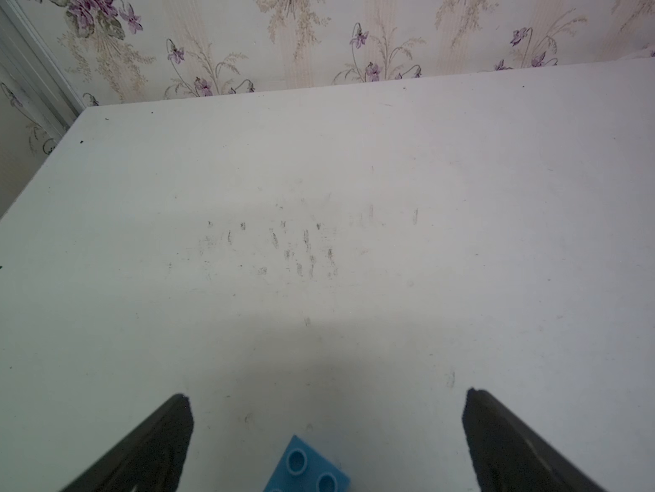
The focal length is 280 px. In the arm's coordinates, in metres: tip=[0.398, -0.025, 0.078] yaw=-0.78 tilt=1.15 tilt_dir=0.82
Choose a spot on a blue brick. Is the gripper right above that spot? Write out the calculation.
Blue brick: at (306, 479)
Spot straight below the gripper: (340, 435)
Offset right in the image ~ -0.014 m
Offset up in the image ~ -0.018 m
Image right, in the arm's axes = (cos(yaw), sin(yaw)) = (cos(-0.78), sin(-0.78)) = (0.711, -0.703)
Image up, in the arm's axes = (-sin(yaw), cos(yaw)) = (0.703, 0.711)
Move = offset right * image right + offset up * image up = -0.014 * (0.711, -0.703) + (-0.018) * (0.703, 0.711) = (-0.023, -0.003) m
Target = tip + move = (0.398, -0.025) + (-0.023, -0.003) = (0.375, -0.028) m
Length of the move = sqrt((-0.023)**2 + (-0.003)**2) = 0.023 m
Lined up (within 0.02 m)? 0.023 >= 0.02, so no
